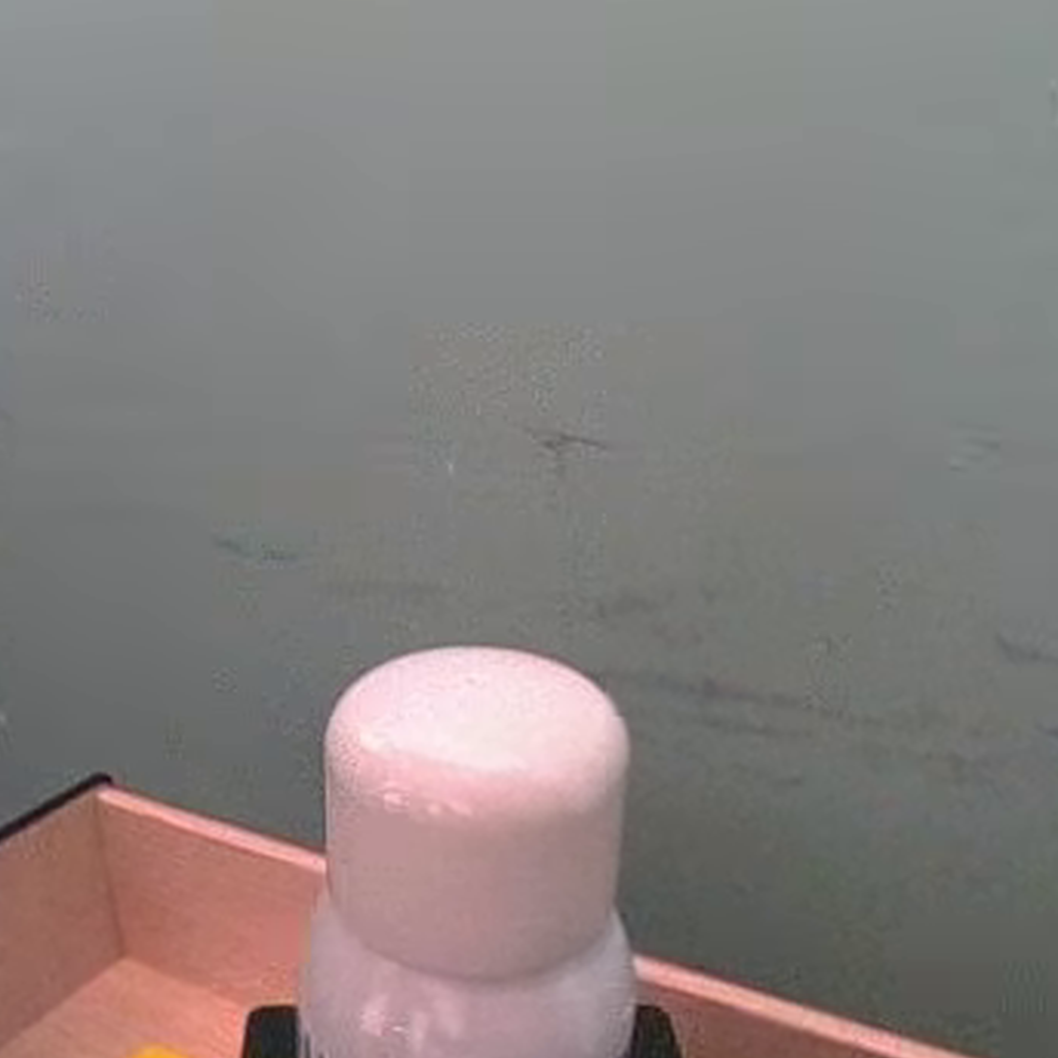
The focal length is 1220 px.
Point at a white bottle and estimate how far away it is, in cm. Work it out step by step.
Position in the image: (465, 988)
Edges: (302, 983), (631, 979)
Span in pixels = √((631 - 302)² + (983 - 979)²) = 329 px
Real span ≈ 3.8 cm
Depth = focal length · real span / span in pixels = 1220 · 3.8 / 329 = 14.1 cm
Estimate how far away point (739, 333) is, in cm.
25.9
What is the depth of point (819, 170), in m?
0.24
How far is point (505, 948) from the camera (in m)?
0.13
